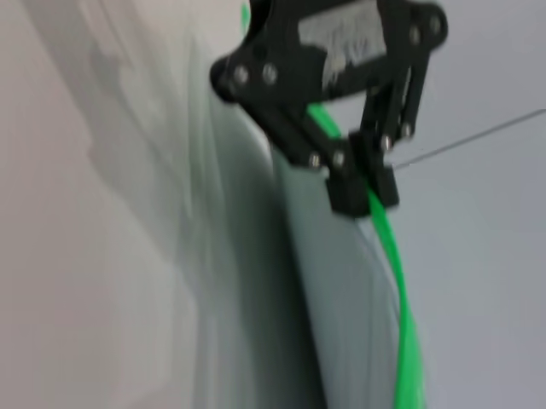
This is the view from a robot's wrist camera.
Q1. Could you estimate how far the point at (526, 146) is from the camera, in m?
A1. Its depth is about 0.519 meters.

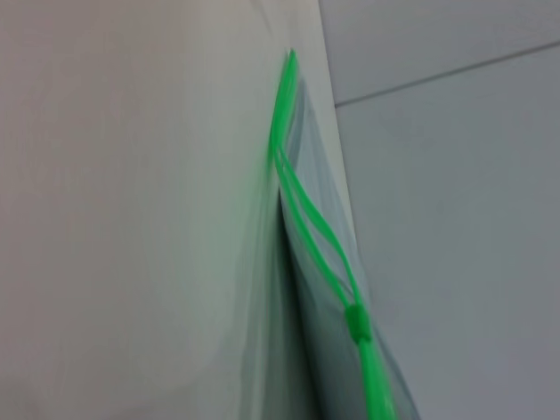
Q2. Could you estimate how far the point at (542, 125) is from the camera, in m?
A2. Its depth is about 0.538 meters.

